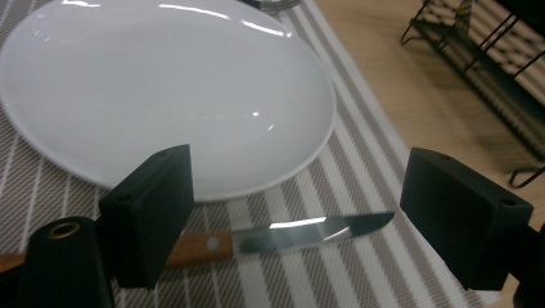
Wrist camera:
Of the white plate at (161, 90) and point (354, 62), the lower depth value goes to the white plate at (161, 90).
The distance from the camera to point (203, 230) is 14.1 centimetres.
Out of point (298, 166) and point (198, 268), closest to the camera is point (198, 268).
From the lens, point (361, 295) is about 14.4 centimetres away.
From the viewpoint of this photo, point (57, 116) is 15.0 centimetres away.
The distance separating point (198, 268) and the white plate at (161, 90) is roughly 11.9 centimetres.
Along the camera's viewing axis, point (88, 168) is 12.5 centimetres out.
